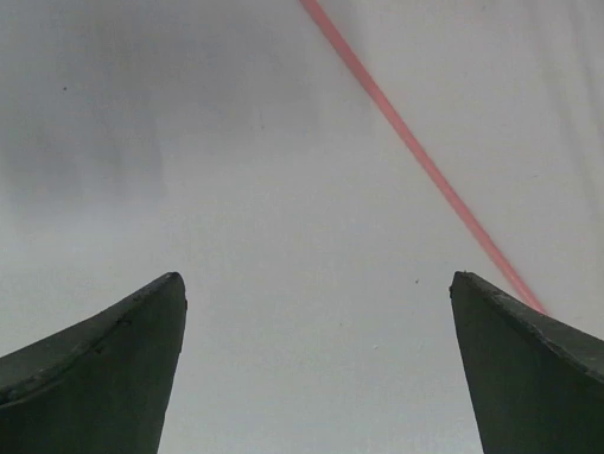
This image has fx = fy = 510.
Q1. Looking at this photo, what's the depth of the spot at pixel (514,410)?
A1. 10.1 centimeters

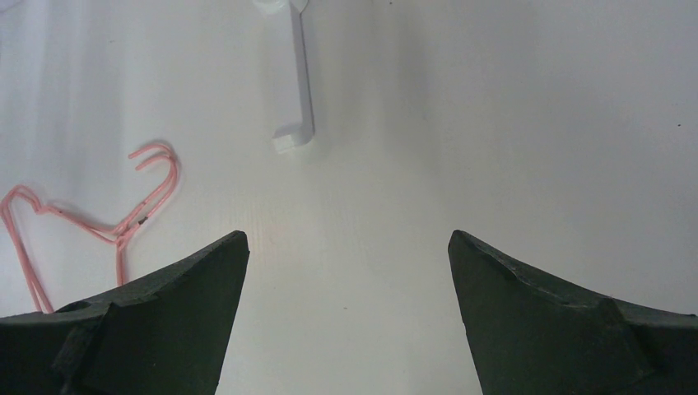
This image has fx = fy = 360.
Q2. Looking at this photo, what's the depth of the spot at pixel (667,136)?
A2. 23.2 centimeters

